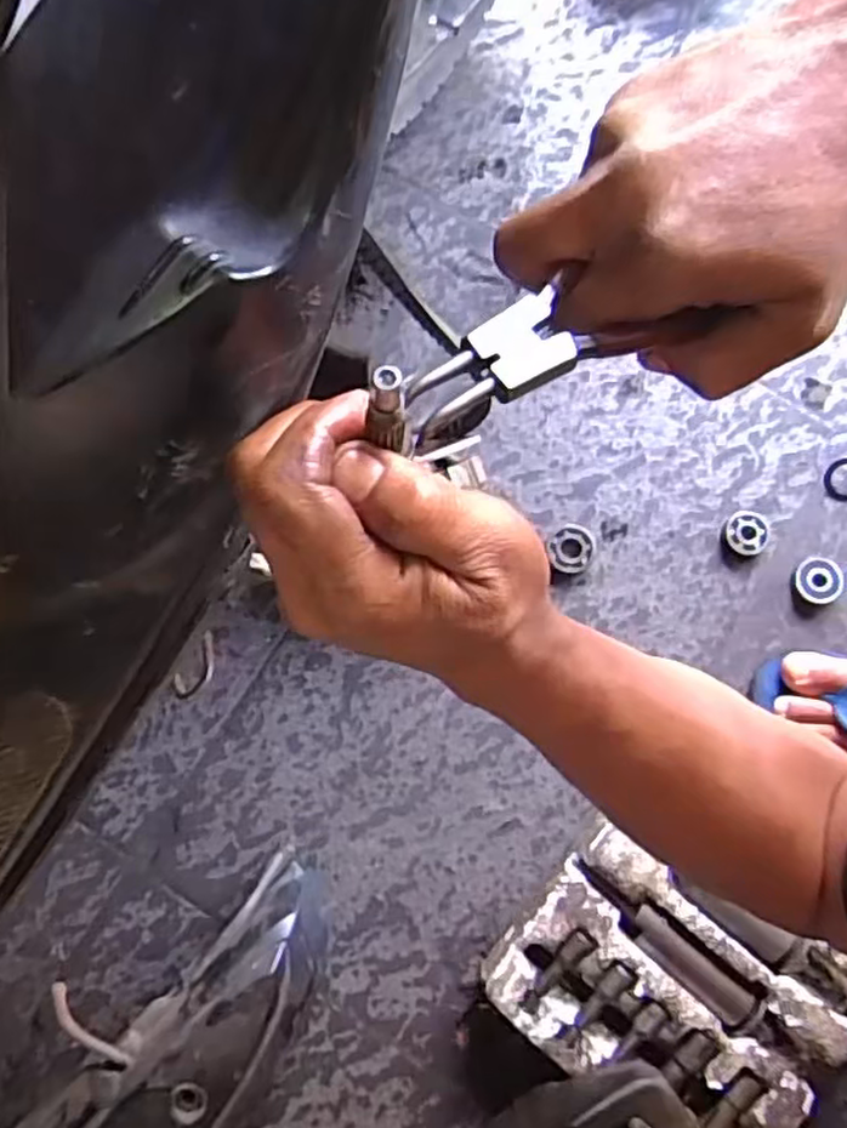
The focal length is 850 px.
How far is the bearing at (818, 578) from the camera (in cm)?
67.9
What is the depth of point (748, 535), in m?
0.682
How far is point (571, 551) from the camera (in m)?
0.680
